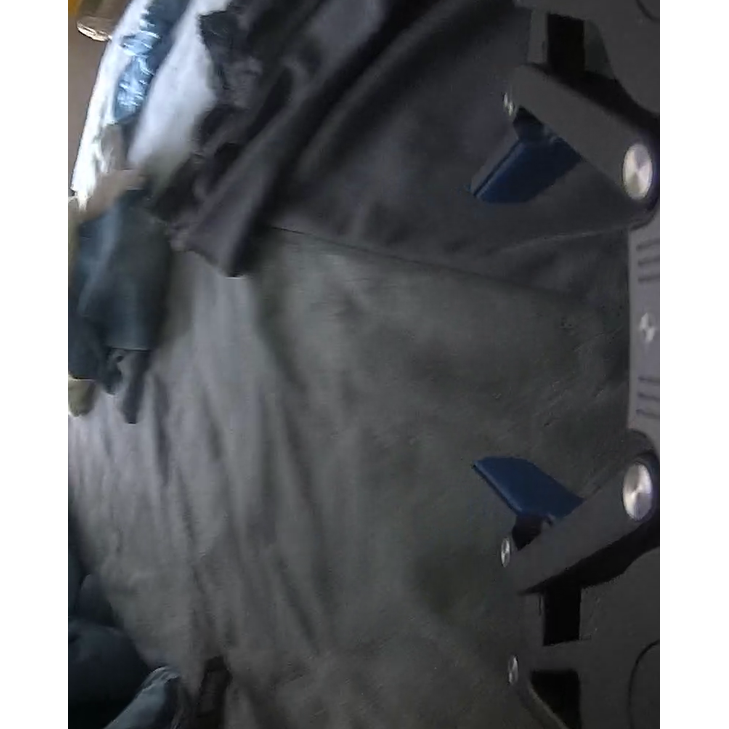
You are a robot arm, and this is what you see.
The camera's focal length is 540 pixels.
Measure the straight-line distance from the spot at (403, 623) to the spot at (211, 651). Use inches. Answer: Somewhere around 11.0 inches.
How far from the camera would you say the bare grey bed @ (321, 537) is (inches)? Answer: Its depth is about 12.2 inches.
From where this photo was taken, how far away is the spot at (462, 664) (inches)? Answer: 8.5 inches from the camera.
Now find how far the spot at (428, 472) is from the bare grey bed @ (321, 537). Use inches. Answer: Looks like 3.9 inches.
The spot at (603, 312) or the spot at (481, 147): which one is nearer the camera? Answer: Looks like the spot at (603, 312).
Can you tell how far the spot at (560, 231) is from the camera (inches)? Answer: Roughly 8.1 inches.
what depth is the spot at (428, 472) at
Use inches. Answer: Somewhere near 9.7 inches.
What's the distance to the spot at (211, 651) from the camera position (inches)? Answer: 17.0 inches.
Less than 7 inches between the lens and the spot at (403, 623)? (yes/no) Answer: no
